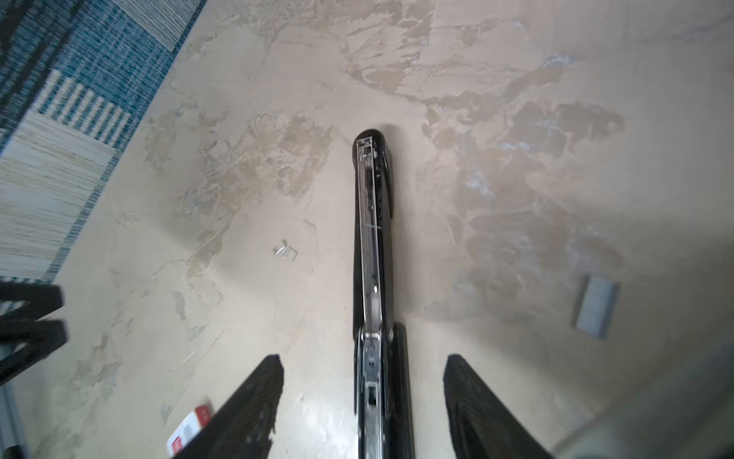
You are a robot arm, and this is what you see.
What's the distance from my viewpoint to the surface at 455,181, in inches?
7.6 in
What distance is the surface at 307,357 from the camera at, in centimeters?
20.4 cm
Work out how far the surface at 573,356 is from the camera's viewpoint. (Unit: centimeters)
14.1 cm
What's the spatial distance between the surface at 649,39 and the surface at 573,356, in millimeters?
196 mm
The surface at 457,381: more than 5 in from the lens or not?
no
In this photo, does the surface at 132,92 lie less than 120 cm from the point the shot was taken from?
yes
